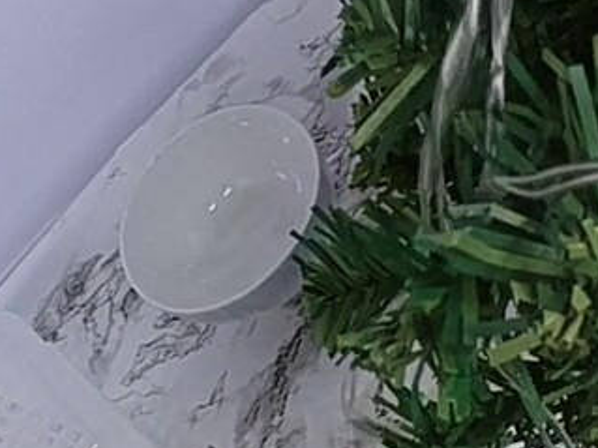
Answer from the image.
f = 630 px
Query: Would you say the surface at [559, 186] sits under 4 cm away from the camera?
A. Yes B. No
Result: B.
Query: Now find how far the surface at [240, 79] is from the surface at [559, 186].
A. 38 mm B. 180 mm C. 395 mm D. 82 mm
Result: C.
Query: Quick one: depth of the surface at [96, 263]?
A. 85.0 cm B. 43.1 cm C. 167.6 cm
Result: B.
